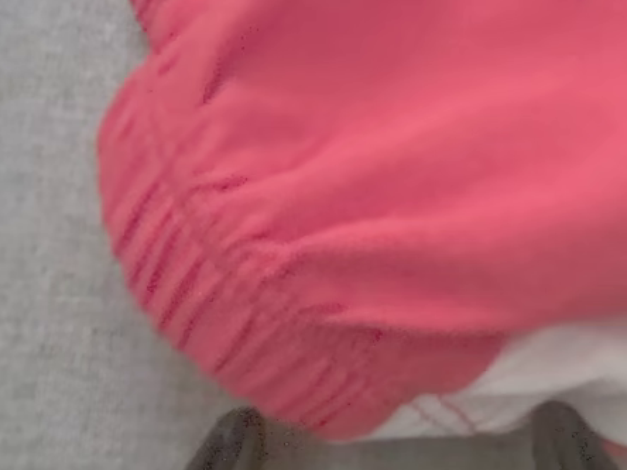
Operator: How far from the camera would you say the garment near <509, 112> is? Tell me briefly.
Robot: 9.0 centimeters.
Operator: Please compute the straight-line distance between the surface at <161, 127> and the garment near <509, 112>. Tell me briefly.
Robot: 4.4 centimeters
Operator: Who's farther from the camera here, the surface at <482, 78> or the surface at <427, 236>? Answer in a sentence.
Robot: The surface at <482, 78> is farther.
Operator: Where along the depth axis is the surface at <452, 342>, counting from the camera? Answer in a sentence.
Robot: The surface at <452, 342> sits about 8.6 centimeters away.
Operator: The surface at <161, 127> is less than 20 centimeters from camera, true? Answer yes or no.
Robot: Yes
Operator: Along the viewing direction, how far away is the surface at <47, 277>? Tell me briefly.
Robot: 11.6 centimeters from the camera.
